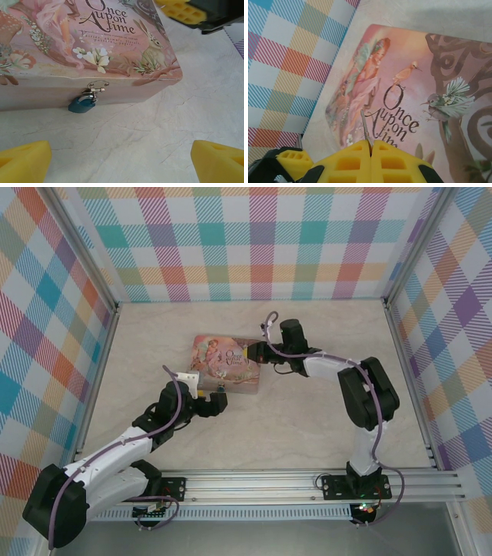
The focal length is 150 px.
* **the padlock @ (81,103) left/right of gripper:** Left.
